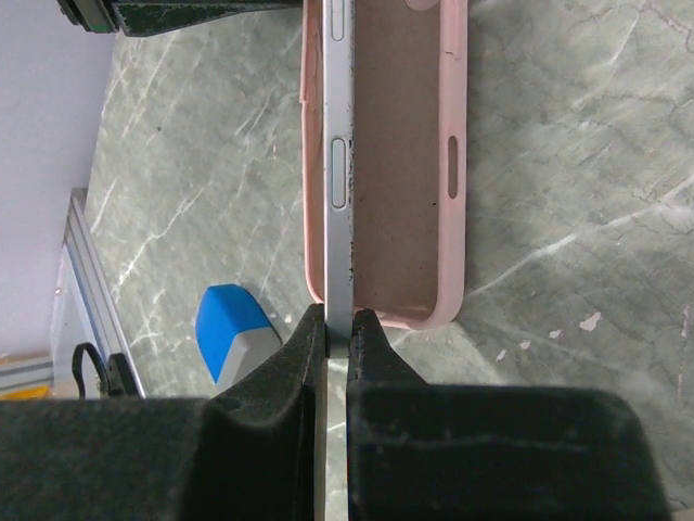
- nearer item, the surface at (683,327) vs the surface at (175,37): surface at (683,327)
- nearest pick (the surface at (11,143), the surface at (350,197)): surface at (350,197)
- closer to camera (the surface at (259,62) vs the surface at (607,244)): surface at (607,244)
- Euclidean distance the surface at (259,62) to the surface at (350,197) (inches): 5.8
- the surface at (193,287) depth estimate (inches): 12.3
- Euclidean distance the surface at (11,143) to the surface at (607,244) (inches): 20.1
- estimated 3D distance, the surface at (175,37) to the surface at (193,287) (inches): 6.4
